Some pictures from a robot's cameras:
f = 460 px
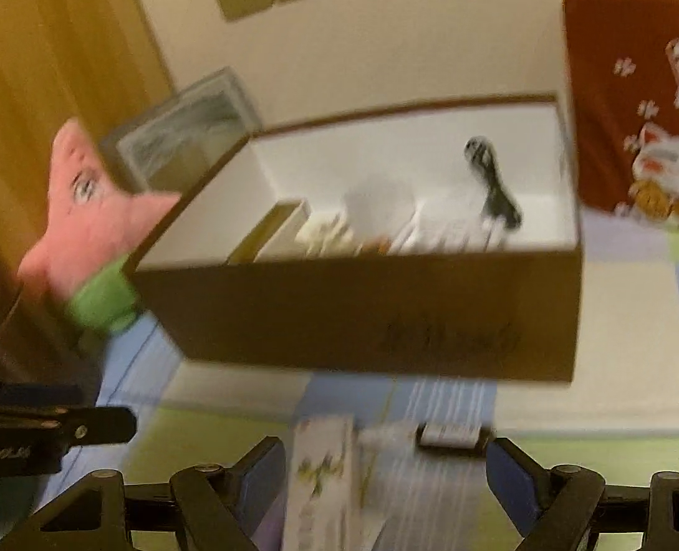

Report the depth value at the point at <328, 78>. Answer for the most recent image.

25 inches.

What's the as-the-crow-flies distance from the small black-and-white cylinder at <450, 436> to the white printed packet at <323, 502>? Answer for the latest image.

3 inches.

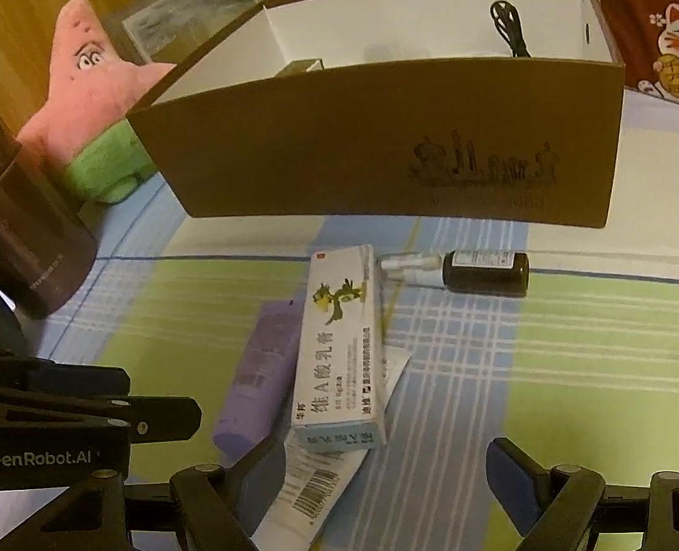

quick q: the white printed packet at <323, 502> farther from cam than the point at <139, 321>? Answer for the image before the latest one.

No.

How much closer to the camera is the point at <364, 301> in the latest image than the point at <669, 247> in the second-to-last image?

4 inches.

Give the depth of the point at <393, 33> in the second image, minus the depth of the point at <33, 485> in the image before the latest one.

4 inches.

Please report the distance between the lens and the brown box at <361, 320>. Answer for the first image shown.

12 inches.

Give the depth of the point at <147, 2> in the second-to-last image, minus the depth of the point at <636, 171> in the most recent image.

13 inches.

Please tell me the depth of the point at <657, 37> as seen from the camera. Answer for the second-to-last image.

11 inches.

